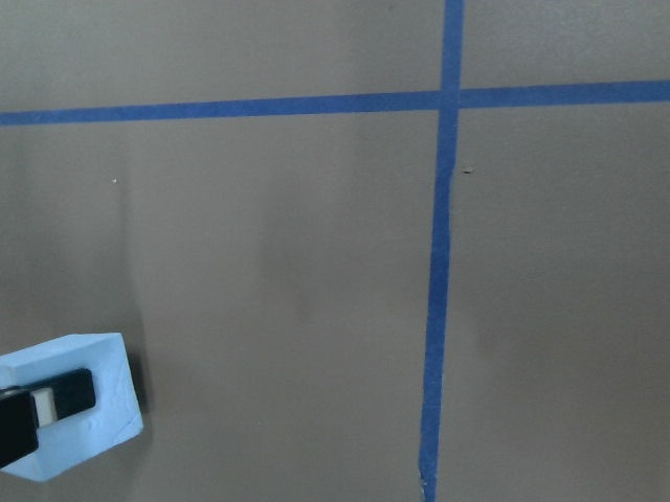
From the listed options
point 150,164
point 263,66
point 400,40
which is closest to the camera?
point 400,40

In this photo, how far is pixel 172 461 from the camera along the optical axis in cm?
30.2

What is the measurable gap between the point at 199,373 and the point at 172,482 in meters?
0.072

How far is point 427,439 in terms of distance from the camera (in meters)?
0.254

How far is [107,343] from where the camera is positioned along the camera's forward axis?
0.274 meters

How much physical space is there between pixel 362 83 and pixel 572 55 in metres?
0.106

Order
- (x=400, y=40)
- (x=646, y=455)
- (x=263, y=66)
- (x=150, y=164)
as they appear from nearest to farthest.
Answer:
(x=646, y=455) < (x=400, y=40) < (x=263, y=66) < (x=150, y=164)

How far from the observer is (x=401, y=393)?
259 mm

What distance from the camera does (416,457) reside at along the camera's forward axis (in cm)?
25.6

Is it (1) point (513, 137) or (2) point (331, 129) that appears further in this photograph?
(2) point (331, 129)

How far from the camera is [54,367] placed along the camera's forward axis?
0.257m

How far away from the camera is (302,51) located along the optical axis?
28.1 centimetres

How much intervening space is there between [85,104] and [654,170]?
342 millimetres

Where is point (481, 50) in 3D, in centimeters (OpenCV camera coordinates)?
(7.6, -10.3, 25.0)

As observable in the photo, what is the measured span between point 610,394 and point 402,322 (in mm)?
104

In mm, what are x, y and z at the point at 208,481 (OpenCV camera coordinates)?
(-77, 142, 294)

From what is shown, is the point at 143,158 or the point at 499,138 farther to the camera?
the point at 143,158

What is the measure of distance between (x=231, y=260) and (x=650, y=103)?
0.767 feet

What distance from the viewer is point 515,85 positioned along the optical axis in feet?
0.803

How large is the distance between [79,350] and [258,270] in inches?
4.19

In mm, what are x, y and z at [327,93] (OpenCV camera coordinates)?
(-5, -89, 276)

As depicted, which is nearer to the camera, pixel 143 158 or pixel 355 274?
pixel 355 274

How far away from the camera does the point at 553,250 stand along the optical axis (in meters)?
0.238
